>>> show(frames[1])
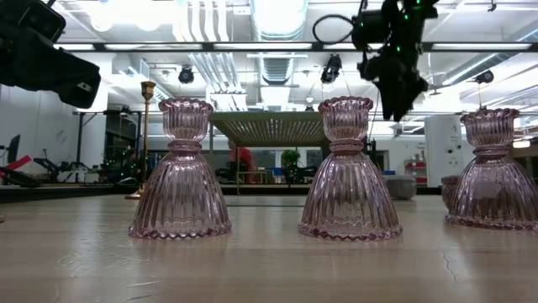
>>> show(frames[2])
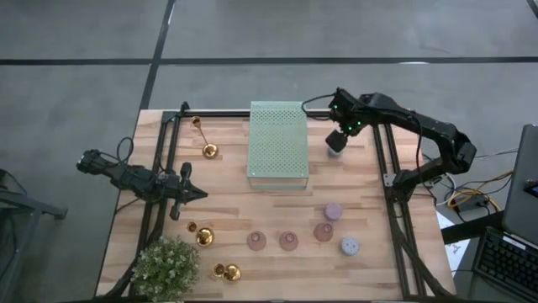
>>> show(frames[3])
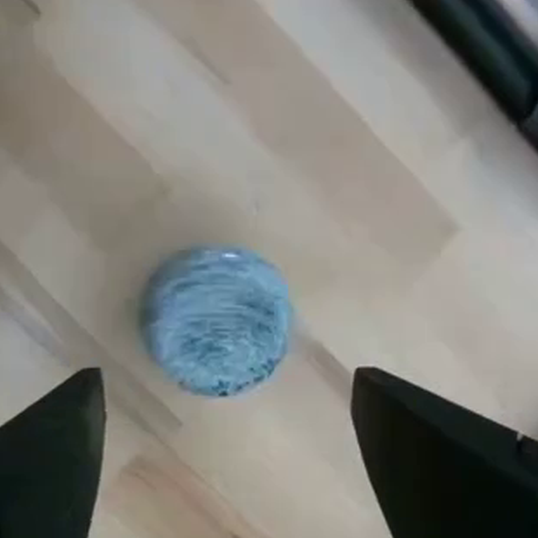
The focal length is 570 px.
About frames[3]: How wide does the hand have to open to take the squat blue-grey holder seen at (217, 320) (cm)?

roughly 6.5 cm

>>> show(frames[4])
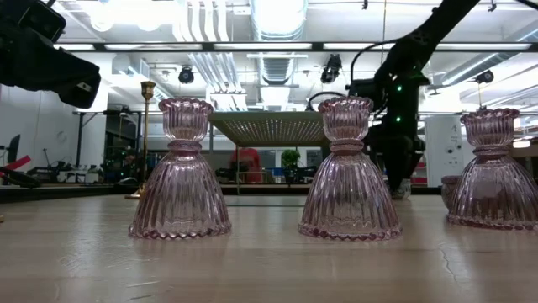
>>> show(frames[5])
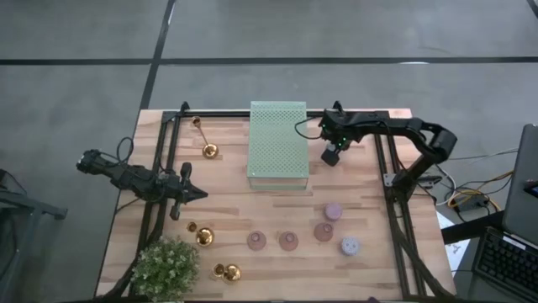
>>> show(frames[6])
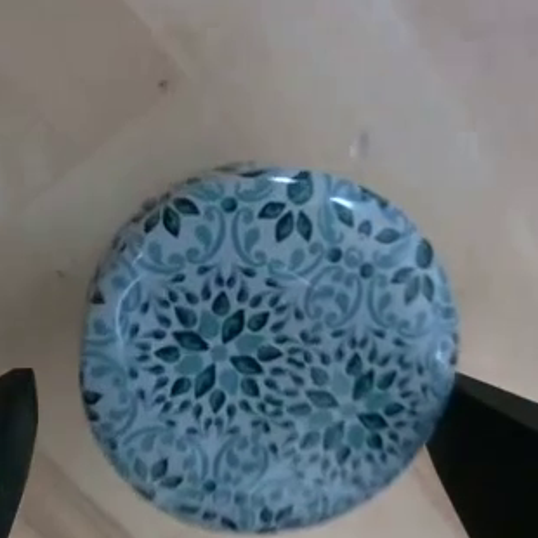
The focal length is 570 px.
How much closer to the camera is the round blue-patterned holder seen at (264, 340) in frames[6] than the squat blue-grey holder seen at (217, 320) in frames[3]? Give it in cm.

14.9 cm

